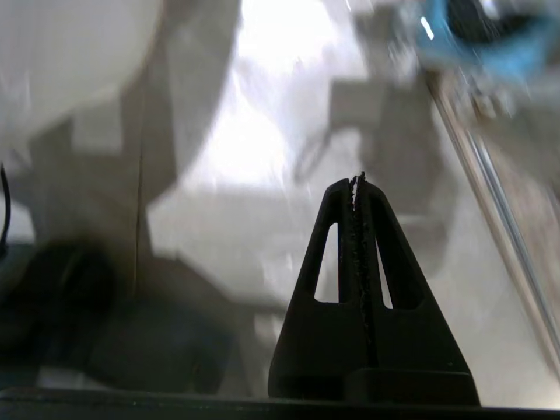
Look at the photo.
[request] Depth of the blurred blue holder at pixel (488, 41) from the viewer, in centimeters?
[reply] That's 26.6 centimeters.
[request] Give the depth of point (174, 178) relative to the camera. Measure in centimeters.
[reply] It's about 55.1 centimeters away.
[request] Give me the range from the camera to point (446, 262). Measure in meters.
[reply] The depth is 0.554 meters.
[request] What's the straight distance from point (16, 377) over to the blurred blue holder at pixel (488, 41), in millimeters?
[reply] Around 506 millimeters, point to point.
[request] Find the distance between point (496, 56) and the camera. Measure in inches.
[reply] Close to 10.6 inches.
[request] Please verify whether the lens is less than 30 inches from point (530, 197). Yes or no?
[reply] Yes
